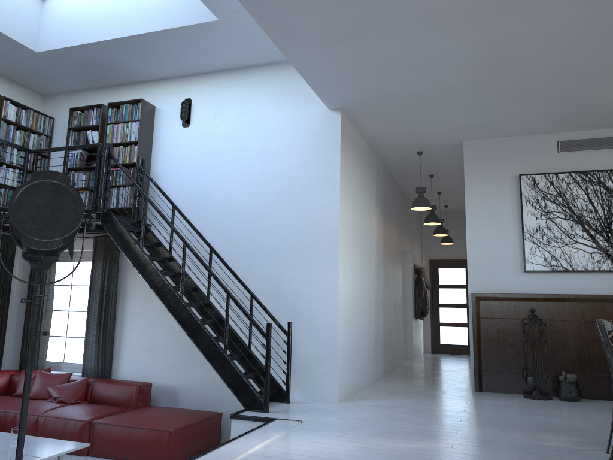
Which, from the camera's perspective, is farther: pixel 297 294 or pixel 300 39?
pixel 297 294

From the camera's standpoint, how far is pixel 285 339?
236 inches

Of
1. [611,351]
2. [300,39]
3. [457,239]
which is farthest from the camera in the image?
[457,239]

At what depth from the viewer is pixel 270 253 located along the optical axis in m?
6.24

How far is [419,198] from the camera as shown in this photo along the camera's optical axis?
7.69 metres

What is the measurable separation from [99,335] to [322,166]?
352 centimetres

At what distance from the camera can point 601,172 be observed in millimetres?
6650

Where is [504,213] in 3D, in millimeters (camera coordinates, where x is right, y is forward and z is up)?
(2603, 6979, -63)

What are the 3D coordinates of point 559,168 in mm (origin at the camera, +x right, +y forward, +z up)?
(3269, 6856, 518)

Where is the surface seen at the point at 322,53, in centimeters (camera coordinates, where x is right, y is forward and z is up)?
(15, 491, 144)

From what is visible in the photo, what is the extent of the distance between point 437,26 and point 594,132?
357 centimetres

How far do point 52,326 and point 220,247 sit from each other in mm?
2822

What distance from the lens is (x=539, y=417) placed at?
16.7ft

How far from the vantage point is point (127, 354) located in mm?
6638

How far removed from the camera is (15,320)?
24.0 ft

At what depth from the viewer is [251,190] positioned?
255 inches

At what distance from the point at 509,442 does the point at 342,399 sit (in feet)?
7.00

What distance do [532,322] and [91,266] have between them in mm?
5754

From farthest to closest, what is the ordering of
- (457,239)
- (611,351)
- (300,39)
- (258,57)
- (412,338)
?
(457,239), (412,338), (258,57), (300,39), (611,351)

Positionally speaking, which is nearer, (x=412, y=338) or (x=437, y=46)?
(x=437, y=46)

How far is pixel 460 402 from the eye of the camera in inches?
229

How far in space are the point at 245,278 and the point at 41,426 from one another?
260 cm

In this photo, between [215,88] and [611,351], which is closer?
[611,351]
